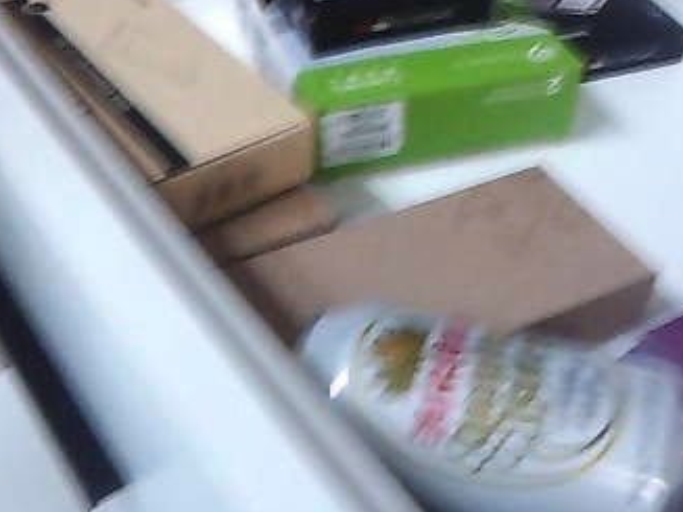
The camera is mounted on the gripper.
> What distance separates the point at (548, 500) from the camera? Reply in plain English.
The range from the camera to the point at (548, 500) is 256mm.
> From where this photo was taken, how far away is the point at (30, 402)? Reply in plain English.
The camera is separated from the point at (30, 402) by 323mm.
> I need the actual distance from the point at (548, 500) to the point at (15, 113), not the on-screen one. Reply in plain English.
The distance of the point at (548, 500) from the point at (15, 113) is about 187mm.
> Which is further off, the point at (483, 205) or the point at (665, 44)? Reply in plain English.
As for the point at (483, 205) and the point at (665, 44), the farther away is the point at (665, 44).
